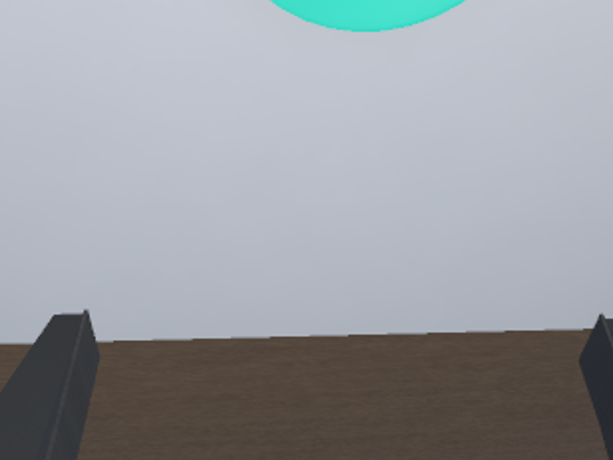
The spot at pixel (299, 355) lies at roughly 1.87 meters from the camera.
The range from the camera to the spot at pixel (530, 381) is 2.07 meters.
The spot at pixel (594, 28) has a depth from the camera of 0.44 meters.
